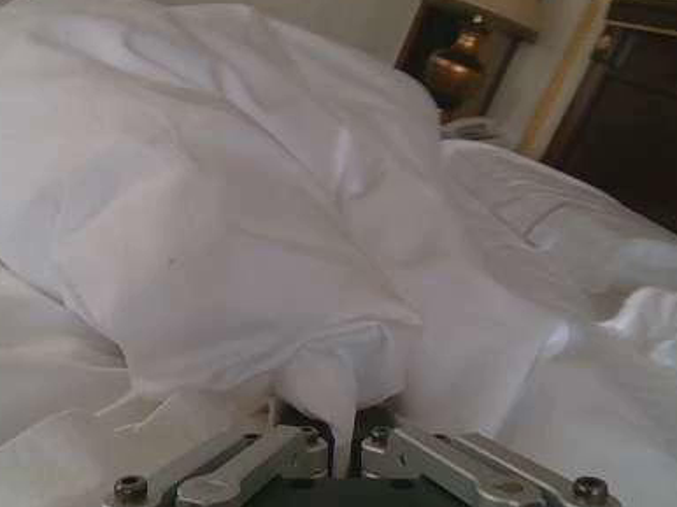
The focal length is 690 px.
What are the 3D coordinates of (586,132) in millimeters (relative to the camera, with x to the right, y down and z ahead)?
(727, -355, 2055)

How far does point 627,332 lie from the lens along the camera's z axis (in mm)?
1027

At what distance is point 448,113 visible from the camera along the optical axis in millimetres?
2544

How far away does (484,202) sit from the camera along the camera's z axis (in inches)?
64.00

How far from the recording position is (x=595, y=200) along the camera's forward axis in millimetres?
1605

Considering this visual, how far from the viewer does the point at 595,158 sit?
6.511 ft

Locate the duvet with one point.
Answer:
(276,309)

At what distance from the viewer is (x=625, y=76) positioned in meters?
1.953

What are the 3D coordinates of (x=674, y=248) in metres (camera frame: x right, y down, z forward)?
(0.650, -0.010, 1.360)

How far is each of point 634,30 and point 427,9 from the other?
5.824 feet

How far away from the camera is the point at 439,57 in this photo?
2.494 m

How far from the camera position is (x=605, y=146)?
1.959 meters

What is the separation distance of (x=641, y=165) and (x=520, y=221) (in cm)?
53.0
